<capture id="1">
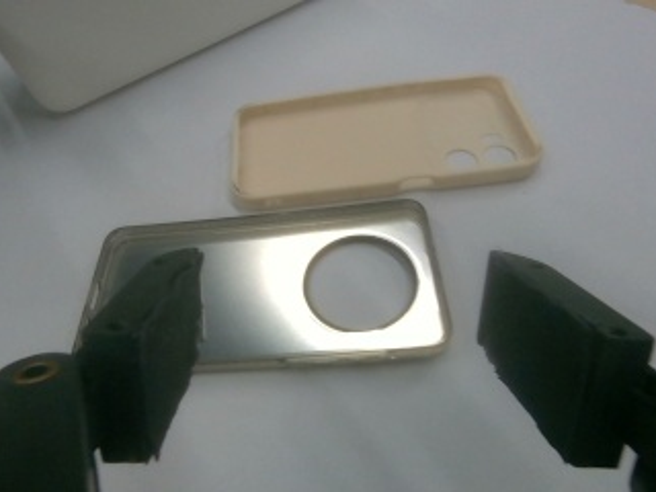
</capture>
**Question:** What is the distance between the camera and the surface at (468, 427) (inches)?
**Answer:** Roughly 6.9 in from the viewpoint.

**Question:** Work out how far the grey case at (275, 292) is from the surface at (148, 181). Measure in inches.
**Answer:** Close to 4.4 in.

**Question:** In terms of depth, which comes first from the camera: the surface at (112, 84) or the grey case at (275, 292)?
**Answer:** The grey case at (275, 292) is closer.

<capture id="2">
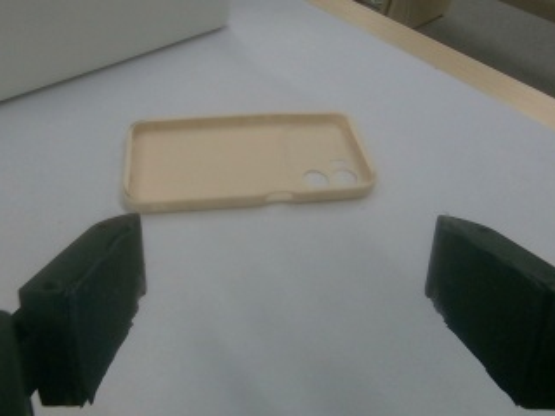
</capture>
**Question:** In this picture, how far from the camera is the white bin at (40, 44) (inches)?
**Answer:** Estimated at 10.6 in.

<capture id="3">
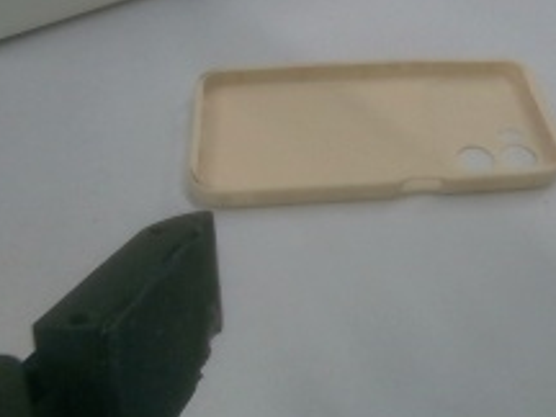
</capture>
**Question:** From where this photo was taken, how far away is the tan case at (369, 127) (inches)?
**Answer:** 10.4 in from the camera.

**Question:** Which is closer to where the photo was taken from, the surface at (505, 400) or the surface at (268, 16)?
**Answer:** Looks like the surface at (505, 400).

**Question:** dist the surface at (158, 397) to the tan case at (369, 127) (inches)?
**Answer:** ~8.1 in

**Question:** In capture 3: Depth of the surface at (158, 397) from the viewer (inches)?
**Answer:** Somewhere near 3.1 in.

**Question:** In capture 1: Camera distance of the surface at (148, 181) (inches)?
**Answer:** Maybe 10.2 in.

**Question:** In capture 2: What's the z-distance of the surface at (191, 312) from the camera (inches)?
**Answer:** Roughly 7.7 in.

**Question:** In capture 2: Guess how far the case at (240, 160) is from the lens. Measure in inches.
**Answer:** It's roughly 10.5 in from the lens.

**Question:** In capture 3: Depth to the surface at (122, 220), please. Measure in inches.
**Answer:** Depth: 9.6 in.

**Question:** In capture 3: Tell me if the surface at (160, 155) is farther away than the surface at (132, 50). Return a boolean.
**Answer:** False

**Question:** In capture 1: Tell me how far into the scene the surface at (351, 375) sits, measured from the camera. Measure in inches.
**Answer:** Roughly 7.4 in.

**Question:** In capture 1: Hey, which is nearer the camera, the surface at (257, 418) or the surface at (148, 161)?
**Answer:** The surface at (257, 418).

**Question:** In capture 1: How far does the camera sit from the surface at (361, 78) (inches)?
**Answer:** Roughly 11.9 in from the viewpoint.

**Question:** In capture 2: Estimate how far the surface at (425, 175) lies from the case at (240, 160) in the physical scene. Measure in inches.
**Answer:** About 5.3 in apart.

